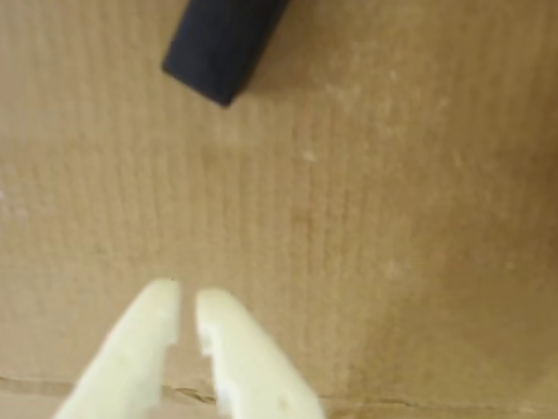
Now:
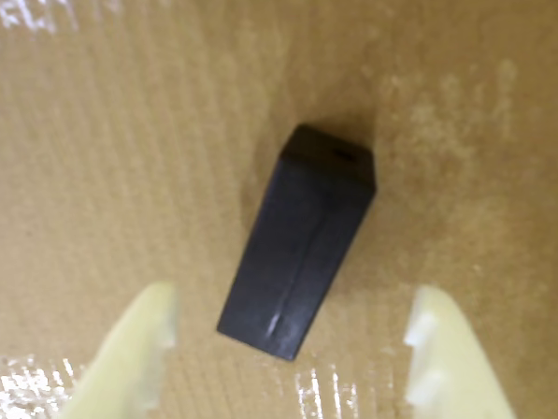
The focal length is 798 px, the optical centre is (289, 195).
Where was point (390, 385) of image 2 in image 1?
[307, 195]
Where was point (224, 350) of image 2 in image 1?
[163, 145]
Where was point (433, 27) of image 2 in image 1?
out of view
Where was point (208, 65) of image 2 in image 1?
out of view
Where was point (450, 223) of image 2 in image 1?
[375, 29]
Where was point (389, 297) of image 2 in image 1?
[316, 98]
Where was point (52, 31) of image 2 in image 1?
out of view
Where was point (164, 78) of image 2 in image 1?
out of view
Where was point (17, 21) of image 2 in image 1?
out of view
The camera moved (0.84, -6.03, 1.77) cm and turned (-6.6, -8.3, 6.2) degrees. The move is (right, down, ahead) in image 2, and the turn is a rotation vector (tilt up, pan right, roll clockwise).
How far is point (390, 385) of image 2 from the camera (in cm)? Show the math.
Match in image 1: (307, 195)
Lens distortion: small
With the camera's turn undone = (307, 195) rotated by (6.6, 8.3, -6.2) degrees = (419, 94)
Parallax in y = 94 - 385 = -291 px
Pixels from centre = 94 - 195 = -101 px
Depth = (focal length * move down - pixels from centre * move ahead) / parallax = (798 * (-6.03) - (-101) * 1.77) / (-291) = (-4811.94 - (-178.77)) / (-291) = -4633.17 / (-291) = 15.9 cm
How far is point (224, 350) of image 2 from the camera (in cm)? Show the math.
Match in image 1: (163, 145)
Lens distortion: small
With the camera's turn undone = (163, 145) rotated by (6.6, 8.3, -6.2) degrees = (269, 61)
Parallax in y = 61 - 350 = -289 px
Pixels from centre = 61 - 195 = -134 px
Depth = (focal length * move down - pixels from centre * move ahead) / parallax = (798 * (-6.03) - (-134) * 1.77) / (-289) = (-4811.94 - (-237.18)) / (-289) = -4574.76 / (-289) = 15.8 cm
